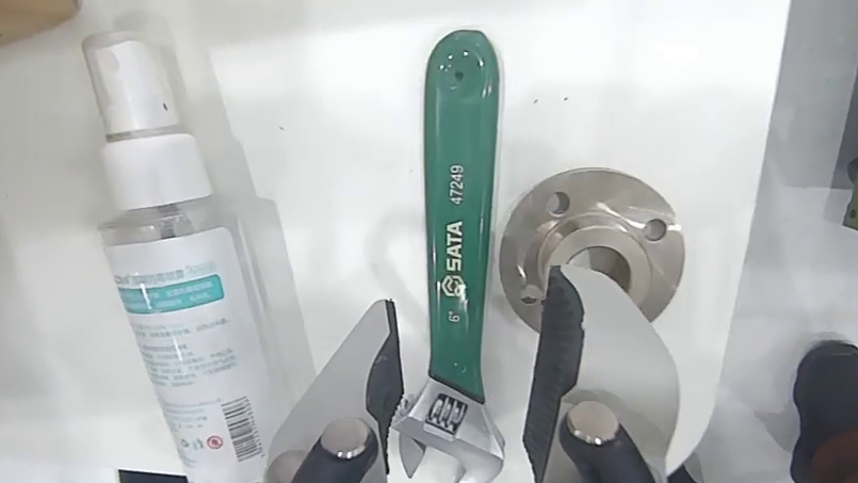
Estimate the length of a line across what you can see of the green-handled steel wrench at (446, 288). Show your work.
True size ≈ 13.3 cm
Endpoints: (443, 38), (449, 453)
Size in the image = √((449 − 443)² + (453 − 38)²) = 415 px
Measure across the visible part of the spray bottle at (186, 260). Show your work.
True size ≈ 3.6 cm
Endpoints: (115, 283), (242, 242)
Size in the image = √((242 − 115)² + (283 − 242)²) = 133 px
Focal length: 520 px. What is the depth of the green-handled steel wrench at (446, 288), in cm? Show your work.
Depth = focal length × true size / size in the image = 520 × 13.3 / 415 = 16.7 cm
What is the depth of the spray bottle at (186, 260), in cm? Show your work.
Depth = focal length × true size / size in the image = 520 × 3.6 / 133 = 14.1 cm
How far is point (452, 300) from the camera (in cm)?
16.5
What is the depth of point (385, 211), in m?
0.165
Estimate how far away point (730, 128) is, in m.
0.144
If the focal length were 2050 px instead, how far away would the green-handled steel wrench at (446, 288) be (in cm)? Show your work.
Depth = focal length × true size / size in the image = 2050 × 13.3 / 415 = 65.7 cm
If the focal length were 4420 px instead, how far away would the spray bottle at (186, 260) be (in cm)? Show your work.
Depth = focal length × true size / size in the image = 4420 × 3.6 / 133 = 119.6 cm
